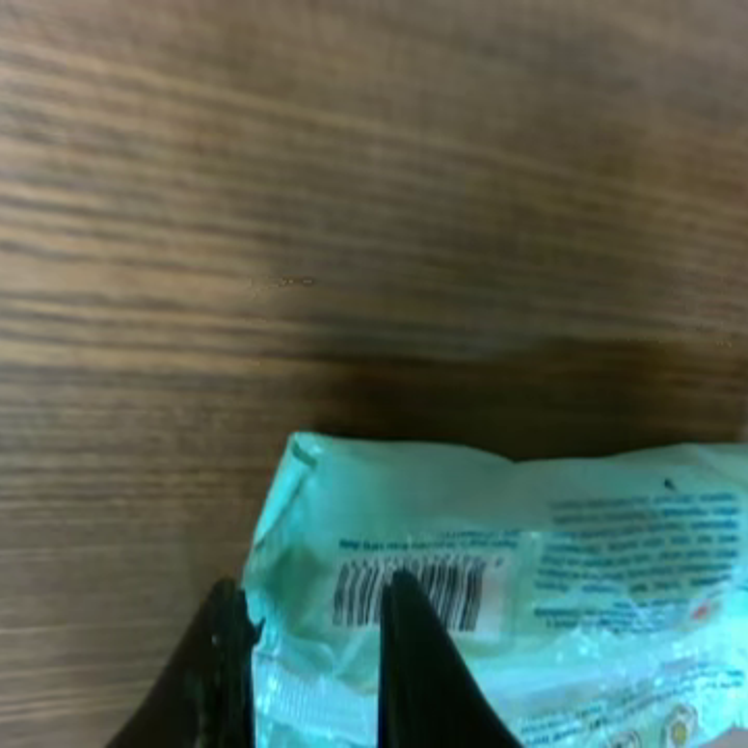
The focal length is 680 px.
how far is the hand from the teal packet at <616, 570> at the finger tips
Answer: Distance is 2 inches.
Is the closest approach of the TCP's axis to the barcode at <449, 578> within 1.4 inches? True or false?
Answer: True.
